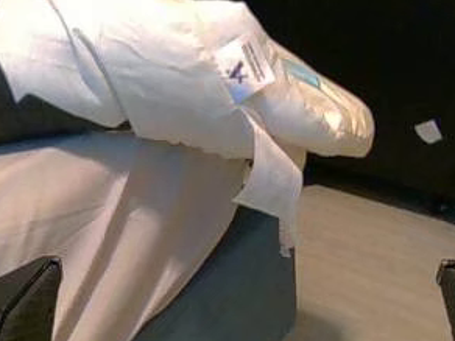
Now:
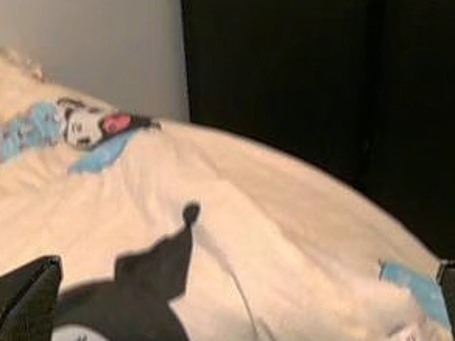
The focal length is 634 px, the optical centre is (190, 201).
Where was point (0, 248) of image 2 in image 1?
out of view
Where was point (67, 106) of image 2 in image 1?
out of view
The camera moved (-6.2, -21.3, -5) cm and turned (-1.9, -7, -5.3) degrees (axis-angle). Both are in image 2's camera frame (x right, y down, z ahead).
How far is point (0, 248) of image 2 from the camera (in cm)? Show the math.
Match in image 1: out of view, so can't triangulate
Depth ≈ 54.0 cm
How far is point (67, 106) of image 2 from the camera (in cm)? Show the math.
Match in image 1: out of view, so can't triangulate
Depth ≈ 89.9 cm
